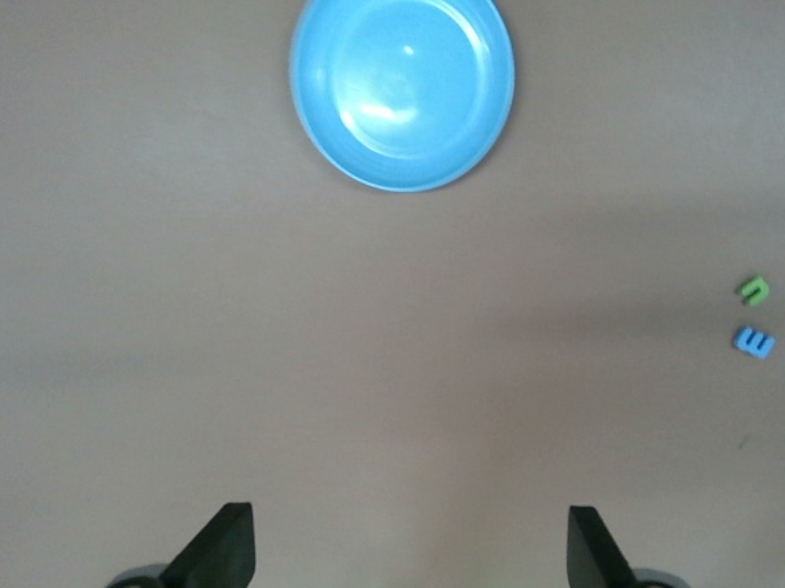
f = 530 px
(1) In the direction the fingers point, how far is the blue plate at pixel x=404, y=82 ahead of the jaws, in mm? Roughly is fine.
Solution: 357 mm
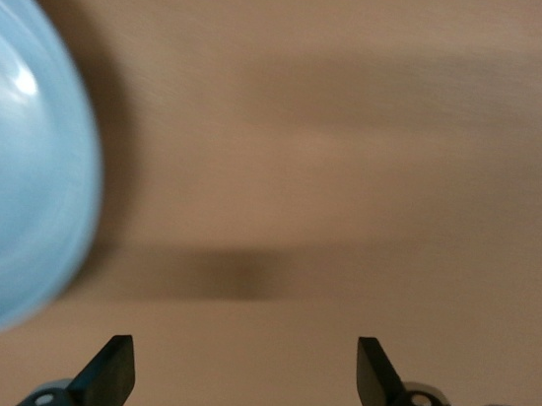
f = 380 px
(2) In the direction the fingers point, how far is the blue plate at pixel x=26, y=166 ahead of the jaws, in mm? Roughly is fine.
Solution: 27 mm
